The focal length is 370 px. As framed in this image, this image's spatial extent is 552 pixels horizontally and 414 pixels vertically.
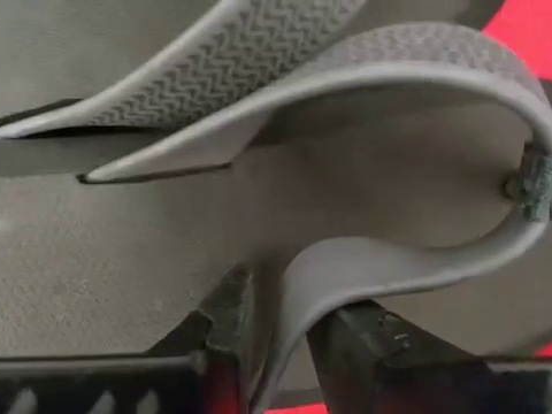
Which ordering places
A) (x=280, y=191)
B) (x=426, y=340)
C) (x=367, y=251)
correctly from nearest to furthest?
1. (x=426, y=340)
2. (x=367, y=251)
3. (x=280, y=191)

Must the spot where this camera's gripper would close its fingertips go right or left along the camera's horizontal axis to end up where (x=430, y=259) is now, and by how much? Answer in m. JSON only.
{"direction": "right", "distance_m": 0.036}

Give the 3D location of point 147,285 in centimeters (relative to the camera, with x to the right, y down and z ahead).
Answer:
(-3.8, 2.3, 10.7)

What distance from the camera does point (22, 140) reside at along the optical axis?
0.10m

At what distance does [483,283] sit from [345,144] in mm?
69

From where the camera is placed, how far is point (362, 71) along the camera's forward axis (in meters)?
0.08

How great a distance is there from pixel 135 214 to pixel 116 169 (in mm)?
16

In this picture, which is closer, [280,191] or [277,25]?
[277,25]

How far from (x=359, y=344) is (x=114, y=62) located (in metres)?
0.10

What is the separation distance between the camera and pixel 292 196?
0.389 feet

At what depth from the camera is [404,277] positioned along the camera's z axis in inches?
3.35

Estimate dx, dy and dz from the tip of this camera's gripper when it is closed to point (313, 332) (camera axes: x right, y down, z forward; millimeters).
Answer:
(9, 10, -19)

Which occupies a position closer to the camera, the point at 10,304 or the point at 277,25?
the point at 277,25

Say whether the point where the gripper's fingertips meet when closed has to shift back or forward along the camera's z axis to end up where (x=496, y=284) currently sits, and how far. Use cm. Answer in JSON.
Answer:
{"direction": "forward", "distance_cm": 2.5}

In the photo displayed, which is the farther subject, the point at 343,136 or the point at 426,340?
the point at 343,136

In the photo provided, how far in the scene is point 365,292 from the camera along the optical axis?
0.08 m

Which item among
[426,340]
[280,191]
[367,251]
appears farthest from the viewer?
[280,191]

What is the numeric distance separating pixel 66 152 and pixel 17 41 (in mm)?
35

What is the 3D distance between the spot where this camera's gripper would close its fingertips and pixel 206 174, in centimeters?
3.7

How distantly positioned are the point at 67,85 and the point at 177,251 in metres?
0.06

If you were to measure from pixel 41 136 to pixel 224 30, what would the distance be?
0.202 ft

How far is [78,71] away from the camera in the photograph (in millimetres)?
105

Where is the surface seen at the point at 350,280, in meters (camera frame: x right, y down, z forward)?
(0.016, 0.016, 0.085)

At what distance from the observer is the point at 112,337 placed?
0.343 ft

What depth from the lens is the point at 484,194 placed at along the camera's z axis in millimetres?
131

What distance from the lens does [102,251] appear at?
4.09 inches

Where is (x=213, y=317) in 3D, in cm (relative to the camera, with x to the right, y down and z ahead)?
(-1.2, 2.1, 7.0)
